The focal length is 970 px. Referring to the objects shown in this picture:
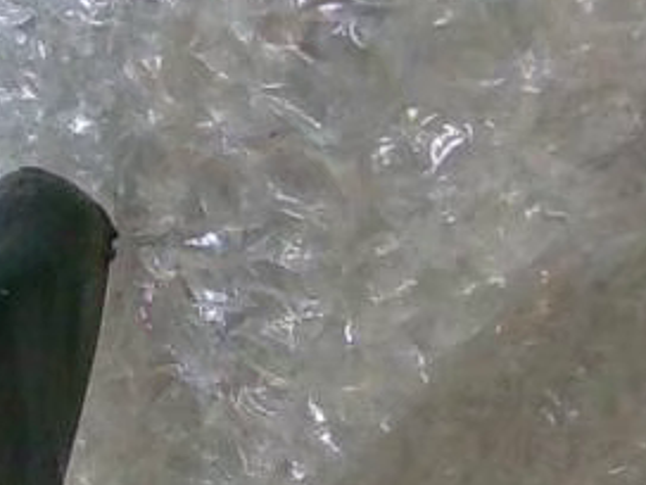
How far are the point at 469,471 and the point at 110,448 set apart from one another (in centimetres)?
4.7

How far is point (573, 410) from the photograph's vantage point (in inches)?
4.63

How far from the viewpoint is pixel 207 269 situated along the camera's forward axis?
0.347 ft

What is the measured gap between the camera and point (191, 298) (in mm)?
106

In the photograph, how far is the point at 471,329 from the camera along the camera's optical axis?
0.117 meters

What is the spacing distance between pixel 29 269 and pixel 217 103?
41 mm

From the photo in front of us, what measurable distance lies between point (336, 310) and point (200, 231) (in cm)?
2.0

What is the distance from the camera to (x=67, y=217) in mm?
84

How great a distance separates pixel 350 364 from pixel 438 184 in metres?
0.028

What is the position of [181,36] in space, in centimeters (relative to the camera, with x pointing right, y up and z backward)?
(-1.5, 2.2, -10.4)

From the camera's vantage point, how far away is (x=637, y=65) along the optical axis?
9.4cm

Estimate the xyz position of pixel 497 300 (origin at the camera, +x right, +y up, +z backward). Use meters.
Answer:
(0.021, -0.007, -0.114)

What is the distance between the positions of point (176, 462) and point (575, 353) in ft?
0.180

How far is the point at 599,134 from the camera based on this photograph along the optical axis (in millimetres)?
98

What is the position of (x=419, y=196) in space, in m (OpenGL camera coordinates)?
(0.011, 0.005, -0.107)

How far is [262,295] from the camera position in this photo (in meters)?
0.112

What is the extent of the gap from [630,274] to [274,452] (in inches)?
2.11

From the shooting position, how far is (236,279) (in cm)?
10.9
